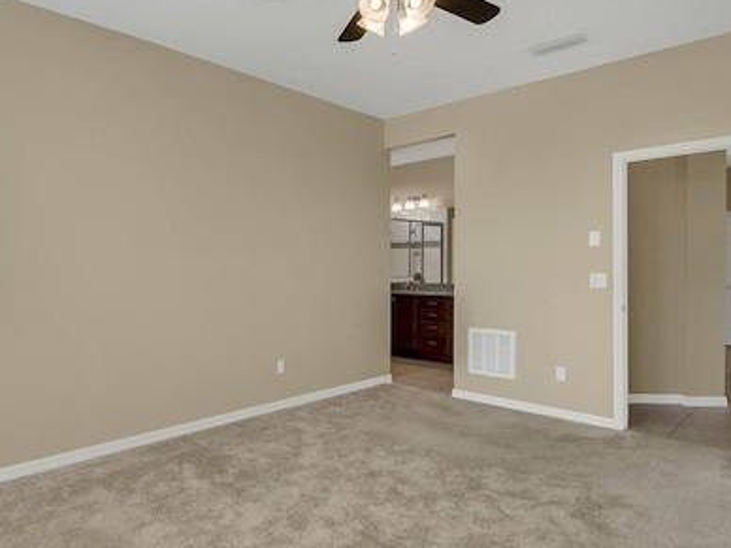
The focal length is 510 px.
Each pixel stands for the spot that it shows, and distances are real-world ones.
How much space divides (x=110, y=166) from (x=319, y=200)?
6.84ft

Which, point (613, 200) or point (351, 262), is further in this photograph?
point (351, 262)

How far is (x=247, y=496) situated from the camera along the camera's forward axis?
9.04 feet

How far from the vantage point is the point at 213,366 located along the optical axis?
3.93m

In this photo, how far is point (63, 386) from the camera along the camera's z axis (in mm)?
3011

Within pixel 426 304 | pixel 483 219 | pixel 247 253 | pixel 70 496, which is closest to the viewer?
pixel 70 496

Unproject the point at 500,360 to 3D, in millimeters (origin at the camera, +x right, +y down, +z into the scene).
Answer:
(1179, 792, 4940)

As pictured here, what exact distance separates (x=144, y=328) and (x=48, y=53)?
6.19 ft

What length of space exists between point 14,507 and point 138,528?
75 cm

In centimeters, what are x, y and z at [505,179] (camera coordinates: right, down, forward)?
(122, -85, 491)

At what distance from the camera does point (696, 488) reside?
127 inches

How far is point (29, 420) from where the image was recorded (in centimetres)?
285

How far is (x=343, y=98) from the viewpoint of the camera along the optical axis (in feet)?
16.1

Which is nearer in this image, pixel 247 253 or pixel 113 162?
pixel 113 162

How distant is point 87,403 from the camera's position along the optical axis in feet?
10.3

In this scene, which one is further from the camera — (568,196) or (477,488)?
(568,196)

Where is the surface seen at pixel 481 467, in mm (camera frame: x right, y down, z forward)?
(691, 1213, 3364)

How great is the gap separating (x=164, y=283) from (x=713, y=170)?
492cm

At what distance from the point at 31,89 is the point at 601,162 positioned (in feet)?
13.8

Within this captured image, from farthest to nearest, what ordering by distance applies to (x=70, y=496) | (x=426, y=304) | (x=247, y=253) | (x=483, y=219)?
(x=426, y=304), (x=483, y=219), (x=247, y=253), (x=70, y=496)

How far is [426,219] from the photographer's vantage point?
309 inches

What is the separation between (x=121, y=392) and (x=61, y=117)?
186 centimetres

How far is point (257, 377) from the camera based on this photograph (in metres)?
4.28
